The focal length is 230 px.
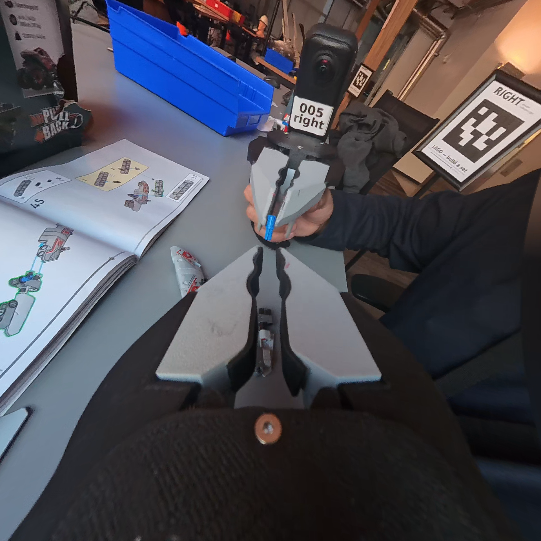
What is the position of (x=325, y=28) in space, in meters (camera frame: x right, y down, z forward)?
(0.044, -0.192, 0.180)

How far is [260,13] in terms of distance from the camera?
4587 millimetres

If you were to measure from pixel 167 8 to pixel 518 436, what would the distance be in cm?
410.4

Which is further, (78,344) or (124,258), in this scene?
(124,258)

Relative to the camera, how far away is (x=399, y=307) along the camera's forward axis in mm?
317

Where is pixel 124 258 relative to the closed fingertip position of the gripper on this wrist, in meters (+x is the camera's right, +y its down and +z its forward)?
(-0.115, 0.006, 0.027)

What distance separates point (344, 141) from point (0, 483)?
129.0cm

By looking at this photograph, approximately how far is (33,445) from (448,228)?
1.454 ft

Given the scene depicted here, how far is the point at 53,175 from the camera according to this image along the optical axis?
221 mm

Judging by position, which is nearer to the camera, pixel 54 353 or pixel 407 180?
pixel 54 353

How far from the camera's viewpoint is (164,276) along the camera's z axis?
20.7 centimetres

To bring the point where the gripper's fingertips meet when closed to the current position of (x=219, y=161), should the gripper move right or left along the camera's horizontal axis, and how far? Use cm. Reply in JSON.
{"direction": "left", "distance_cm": 9.0}

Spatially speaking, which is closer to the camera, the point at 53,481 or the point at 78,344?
the point at 53,481

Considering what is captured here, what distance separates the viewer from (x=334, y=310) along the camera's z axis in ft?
0.28

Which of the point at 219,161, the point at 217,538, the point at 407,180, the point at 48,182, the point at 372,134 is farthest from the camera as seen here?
the point at 407,180

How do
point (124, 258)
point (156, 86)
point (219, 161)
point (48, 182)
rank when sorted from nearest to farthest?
point (124, 258), point (48, 182), point (219, 161), point (156, 86)

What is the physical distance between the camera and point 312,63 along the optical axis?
195 mm

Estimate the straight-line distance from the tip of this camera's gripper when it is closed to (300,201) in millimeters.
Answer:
40

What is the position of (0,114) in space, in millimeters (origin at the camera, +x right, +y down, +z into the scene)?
(-218, -127, 184)

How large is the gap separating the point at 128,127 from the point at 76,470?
1.440 feet

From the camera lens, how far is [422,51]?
15.958 ft

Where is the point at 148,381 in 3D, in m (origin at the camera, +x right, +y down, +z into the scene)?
(-0.034, 0.031, 0.063)

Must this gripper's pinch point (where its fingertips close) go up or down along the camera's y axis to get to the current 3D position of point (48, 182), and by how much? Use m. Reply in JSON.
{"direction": "up", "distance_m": 0.066}

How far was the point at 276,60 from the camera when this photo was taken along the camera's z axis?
2147mm

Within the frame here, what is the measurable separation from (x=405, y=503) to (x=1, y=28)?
1.090 feet

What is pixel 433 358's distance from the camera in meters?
0.24
